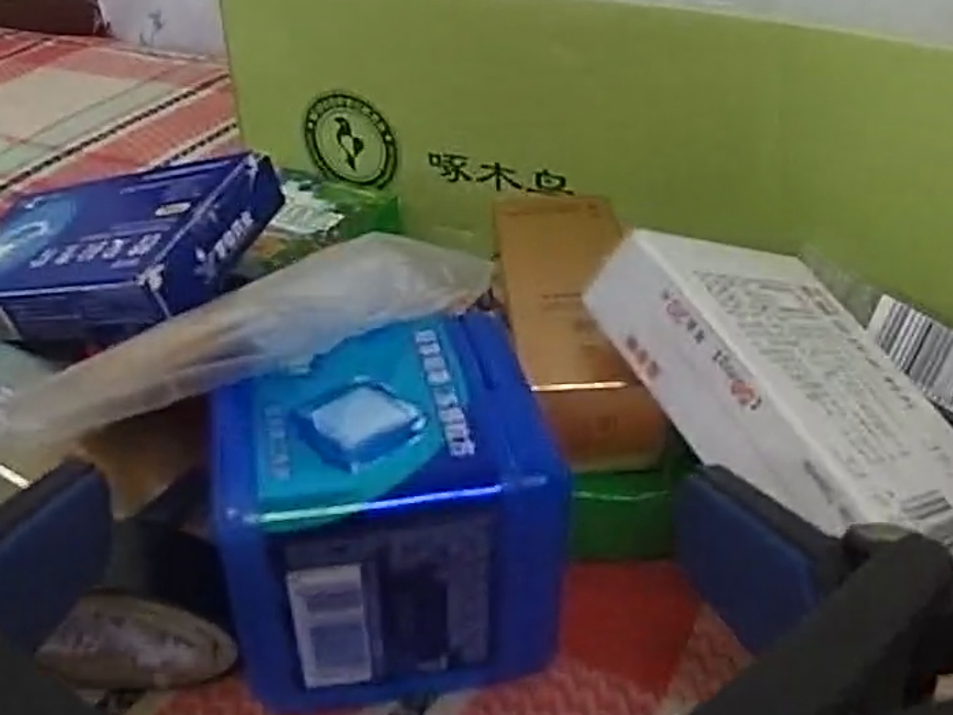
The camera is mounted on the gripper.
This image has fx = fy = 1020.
In a list sorted by increasing x-coordinate, would an object exactly at the image centre come before or after the open green box at (730, 105)?
(A) before
(B) after
=> A
If the robot grabbed at the view's centre and missed the white carton at (797, 394), on which side of the white carton at (797, 394) did that attempt land, left or right?
(A) left
(B) right
=> A
